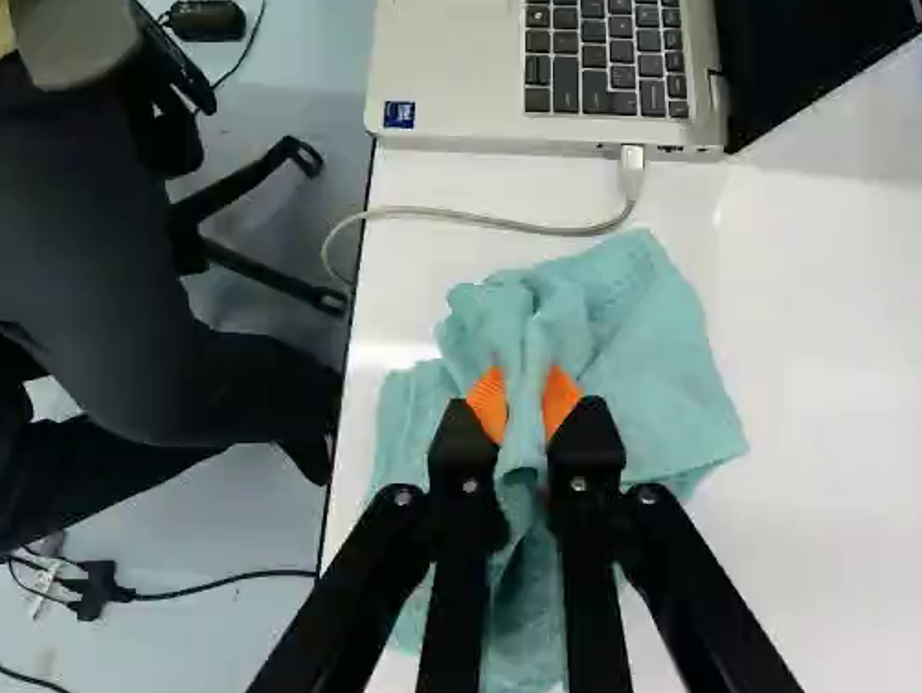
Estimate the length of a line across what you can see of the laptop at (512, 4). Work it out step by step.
Physical size ≈ 22.1 cm
Edge pixels: (377, 4), (711, 4)
Size in the image = 711 - 377 = 334 px
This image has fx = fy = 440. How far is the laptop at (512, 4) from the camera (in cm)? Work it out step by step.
Depth = focal length × physical size / size in the image = 440 × 22.1 / 334 = 29.1 cm
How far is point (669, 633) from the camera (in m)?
0.106
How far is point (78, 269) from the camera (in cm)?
40.3
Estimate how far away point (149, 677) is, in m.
0.842
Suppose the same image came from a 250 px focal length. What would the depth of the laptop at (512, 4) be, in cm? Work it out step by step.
Depth = focal length × physical size / size in the image = 250 × 22.1 / 334 = 16.5 cm
